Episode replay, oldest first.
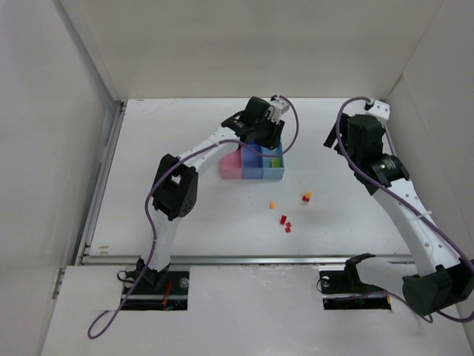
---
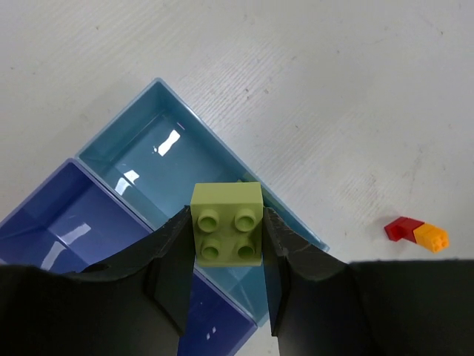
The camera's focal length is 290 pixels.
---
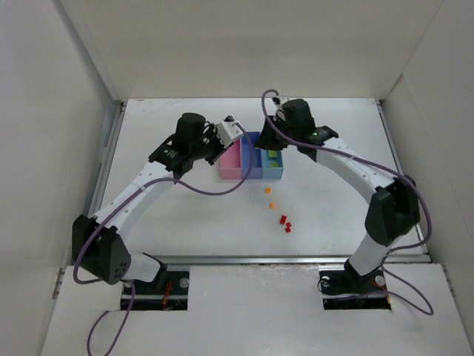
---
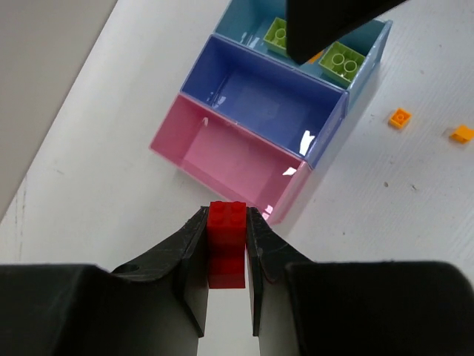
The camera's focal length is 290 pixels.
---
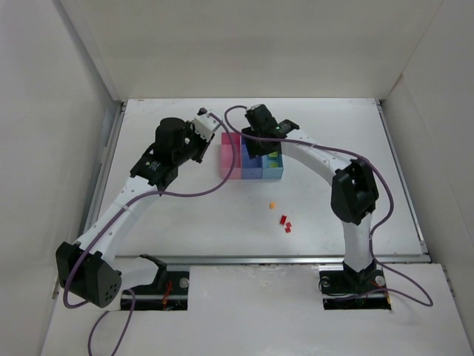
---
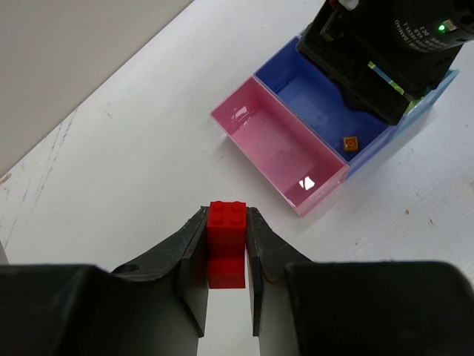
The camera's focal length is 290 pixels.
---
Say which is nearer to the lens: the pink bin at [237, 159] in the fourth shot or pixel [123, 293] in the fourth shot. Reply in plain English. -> Pretty sure it's pixel [123, 293] in the fourth shot.
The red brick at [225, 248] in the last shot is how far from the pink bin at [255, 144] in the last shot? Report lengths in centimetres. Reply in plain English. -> Around 30.4cm.
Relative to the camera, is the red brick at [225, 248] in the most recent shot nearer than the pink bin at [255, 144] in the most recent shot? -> Yes
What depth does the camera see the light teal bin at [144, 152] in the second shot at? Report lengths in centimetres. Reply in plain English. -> Roughly 25.1cm.
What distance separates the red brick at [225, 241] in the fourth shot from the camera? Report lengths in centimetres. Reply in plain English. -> It's roughly 12.1cm from the lens.
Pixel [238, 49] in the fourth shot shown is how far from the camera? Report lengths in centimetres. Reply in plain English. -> 31.5cm from the camera.
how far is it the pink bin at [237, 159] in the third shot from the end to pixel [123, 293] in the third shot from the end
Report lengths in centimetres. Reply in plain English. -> 33.2cm
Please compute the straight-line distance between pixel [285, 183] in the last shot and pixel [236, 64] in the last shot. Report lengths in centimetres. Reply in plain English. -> 21.0cm
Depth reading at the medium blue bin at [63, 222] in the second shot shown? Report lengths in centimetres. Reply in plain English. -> 24.1cm, roughly.
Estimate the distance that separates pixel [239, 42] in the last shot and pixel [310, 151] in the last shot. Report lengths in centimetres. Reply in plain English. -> That's roughly 22.3cm.
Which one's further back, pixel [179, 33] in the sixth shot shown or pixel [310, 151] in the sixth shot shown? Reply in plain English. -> That would be pixel [179, 33] in the sixth shot shown.
